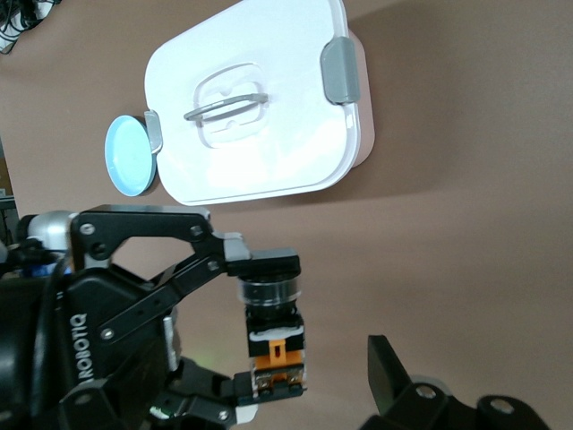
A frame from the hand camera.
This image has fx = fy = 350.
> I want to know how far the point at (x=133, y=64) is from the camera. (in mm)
764 millimetres
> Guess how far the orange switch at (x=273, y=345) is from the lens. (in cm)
17.0 centimetres
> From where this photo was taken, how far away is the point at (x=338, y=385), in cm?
60.4 centimetres
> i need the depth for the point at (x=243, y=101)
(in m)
0.432 metres
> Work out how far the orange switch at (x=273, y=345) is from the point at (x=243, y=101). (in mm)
337 millimetres
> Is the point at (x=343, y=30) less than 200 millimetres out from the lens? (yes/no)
no
